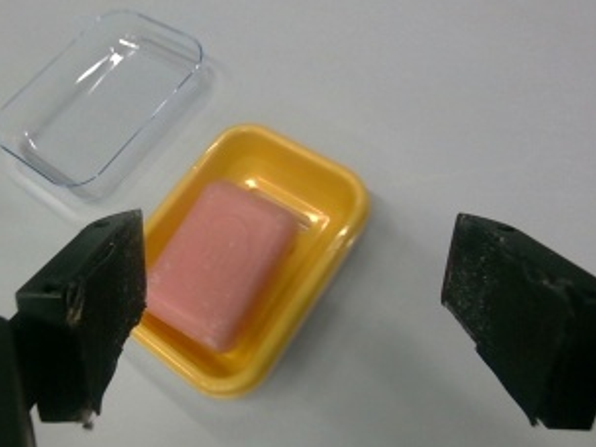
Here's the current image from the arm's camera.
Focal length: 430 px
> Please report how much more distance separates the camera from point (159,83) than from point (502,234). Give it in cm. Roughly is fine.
21 cm
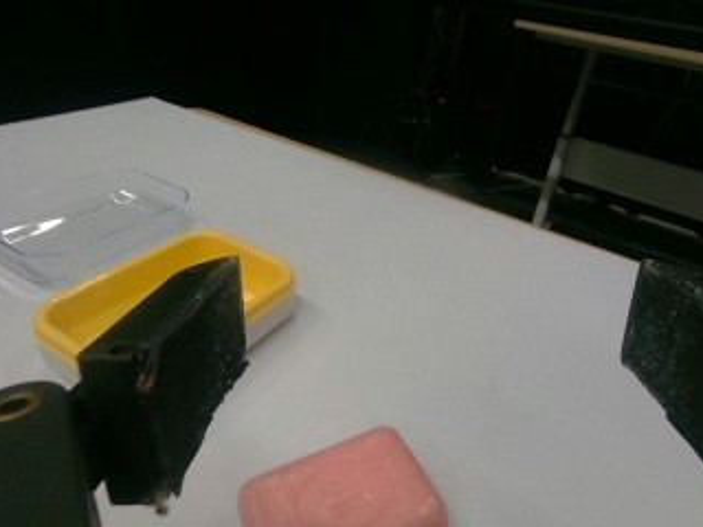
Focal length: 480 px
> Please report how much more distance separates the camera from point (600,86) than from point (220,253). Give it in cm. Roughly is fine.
135 cm
